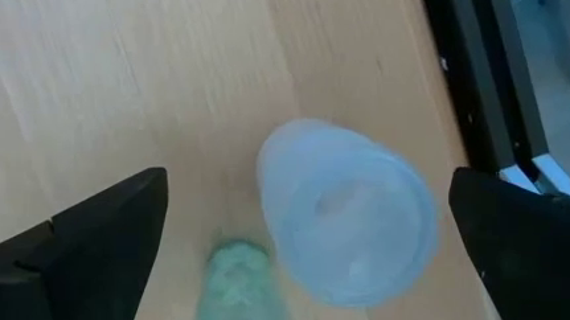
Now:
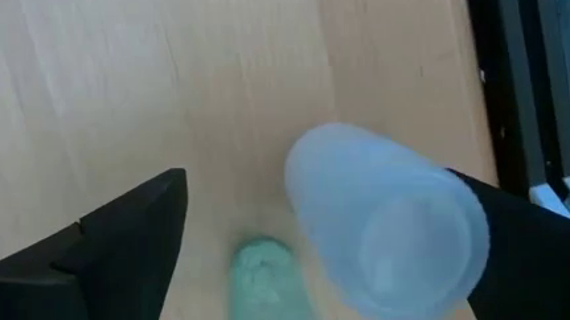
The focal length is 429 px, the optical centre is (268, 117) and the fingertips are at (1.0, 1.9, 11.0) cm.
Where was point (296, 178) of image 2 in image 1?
[264, 176]
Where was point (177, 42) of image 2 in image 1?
[135, 51]
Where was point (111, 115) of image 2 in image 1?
[77, 129]
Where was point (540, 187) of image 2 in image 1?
[509, 168]
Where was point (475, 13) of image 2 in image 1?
[429, 3]
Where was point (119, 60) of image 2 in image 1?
[80, 72]
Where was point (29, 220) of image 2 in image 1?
[0, 233]
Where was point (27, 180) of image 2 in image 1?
out of view
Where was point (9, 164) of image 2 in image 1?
out of view
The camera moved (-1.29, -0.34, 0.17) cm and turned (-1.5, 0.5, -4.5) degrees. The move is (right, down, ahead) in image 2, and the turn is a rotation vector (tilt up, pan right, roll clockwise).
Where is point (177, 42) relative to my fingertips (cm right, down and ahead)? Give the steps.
In image 1: (135, 51)
Lens distortion: small
With the camera's turn undone = (135, 51) rotated by (1.5, -0.5, 4.5) degrees = (136, 29)
Disparity in x = 136 - 177 = -41 px
Pixels from centre = 136 - 268 = -132 px
Depth = (focal length × move right - pixels from centre × move ahead) / disparity = (429 × (-1.29) - (-132) × 0.17) / (-41) = (-553.41 - (-22.44)) / (-41) = -530.97 / (-41) = 13.0 cm
Right of the camera = (x - centre x) × depth / focal length = (177 - 268) × 13.0 / 429 = -2.8 cm
Down from the camera = (y - centre y) × depth / focal length = (42 - 117) × 13.0 / 429 = -2.3 cm
From the fingertips = (right, down, depth) - fingertips = (-2.8, -2.3, 13.0) - (1.0, 1.9, 11.0) = (-3.8, -4.2, 2.0) cm
Would the fingertips close on that exact spot? no
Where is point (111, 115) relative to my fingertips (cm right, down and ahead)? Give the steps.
In image 1: (77, 129)
Lens distortion: small
With the camera's turn undone = (77, 129) rotated by (1.5, -0.5, 4.5) degrees = (73, 103)
Disparity in x = 73 - 111 = -38 px
Pixels from centre = 73 - 268 = -195 px
Depth = (focal length × move right - pixels from centre × move ahead) / disparity = (429 × (-1.29) - (-195) × 0.17) / (-38) = (-553.41 - (-33.15)) / (-38) = -520.26 / (-38) = 13.7 cm
Right of the camera = (x - centre x) × depth / focal length = (111 - 268) × 13.7 / 429 = -5.0 cm
Down from the camera = (y - centre y) × depth / focal length = (115 - 117) × 13.7 / 429 = -0.1 cm
From the fingertips = (right, down, depth) - fingertips = (-5.0, -0.1, 13.7) - (1.0, 1.9, 11.0) = (-6.0, -2.0, 2.7) cm
Would the fingertips close on that exact spot? no
